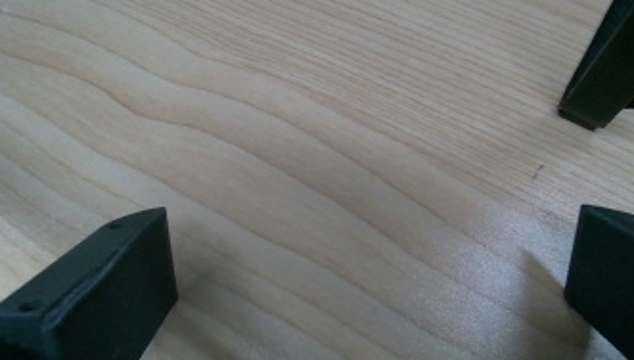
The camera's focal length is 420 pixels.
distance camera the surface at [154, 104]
approximately 156 mm

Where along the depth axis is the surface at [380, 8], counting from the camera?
approximately 181 mm

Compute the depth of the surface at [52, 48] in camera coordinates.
approximately 174 mm

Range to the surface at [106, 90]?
approximately 160 mm

